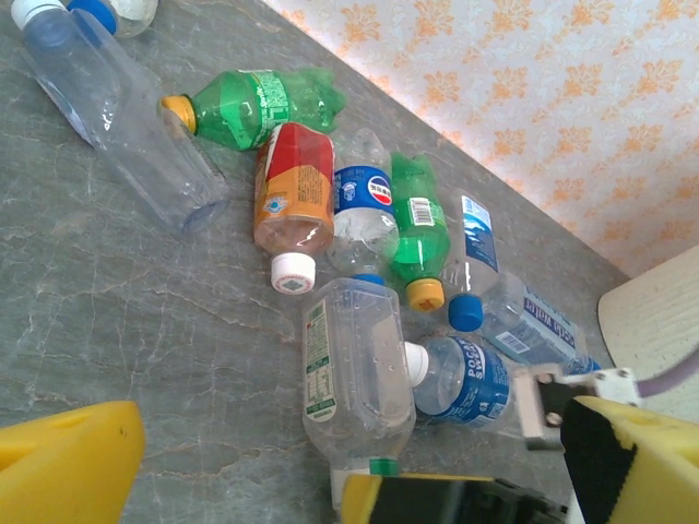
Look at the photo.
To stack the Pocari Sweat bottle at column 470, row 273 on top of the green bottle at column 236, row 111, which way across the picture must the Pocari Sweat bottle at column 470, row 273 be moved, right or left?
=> left
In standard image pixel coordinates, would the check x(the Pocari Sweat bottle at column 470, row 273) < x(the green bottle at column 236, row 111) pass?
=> no
